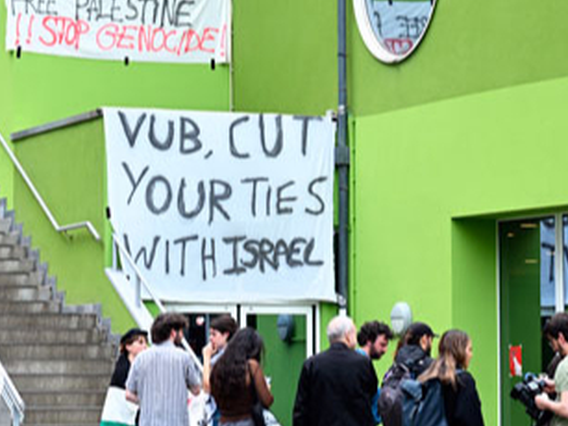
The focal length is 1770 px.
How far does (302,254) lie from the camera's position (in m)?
20.9

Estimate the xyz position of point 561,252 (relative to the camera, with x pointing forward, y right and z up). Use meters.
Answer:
(18.89, 2.96, -0.42)

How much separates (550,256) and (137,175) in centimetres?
482

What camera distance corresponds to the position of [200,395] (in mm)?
14413

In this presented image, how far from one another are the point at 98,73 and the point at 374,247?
5.04 meters

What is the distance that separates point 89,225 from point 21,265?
5.54 ft

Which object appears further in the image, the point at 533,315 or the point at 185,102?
the point at 185,102

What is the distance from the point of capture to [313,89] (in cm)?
2184

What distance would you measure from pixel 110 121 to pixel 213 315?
2.57 meters

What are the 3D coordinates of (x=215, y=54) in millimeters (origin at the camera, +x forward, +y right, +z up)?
(23885, -919, 2122)

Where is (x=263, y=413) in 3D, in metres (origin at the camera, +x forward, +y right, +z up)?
(13.01, -0.15, -1.48)

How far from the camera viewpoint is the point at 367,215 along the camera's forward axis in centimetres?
2097

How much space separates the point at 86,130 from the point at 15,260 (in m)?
2.11

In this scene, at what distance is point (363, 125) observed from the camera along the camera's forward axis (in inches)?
829

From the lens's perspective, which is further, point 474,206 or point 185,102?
point 185,102

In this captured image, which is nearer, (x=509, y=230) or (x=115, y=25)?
(x=509, y=230)

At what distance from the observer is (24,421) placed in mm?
18340

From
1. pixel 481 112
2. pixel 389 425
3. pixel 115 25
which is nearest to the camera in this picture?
pixel 389 425

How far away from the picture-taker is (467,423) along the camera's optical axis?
37.0 ft

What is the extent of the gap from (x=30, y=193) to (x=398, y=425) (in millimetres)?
10303

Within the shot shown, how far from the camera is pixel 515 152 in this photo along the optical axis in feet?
61.8

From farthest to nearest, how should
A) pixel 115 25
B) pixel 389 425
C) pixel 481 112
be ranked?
pixel 115 25
pixel 481 112
pixel 389 425

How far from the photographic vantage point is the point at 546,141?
18446mm
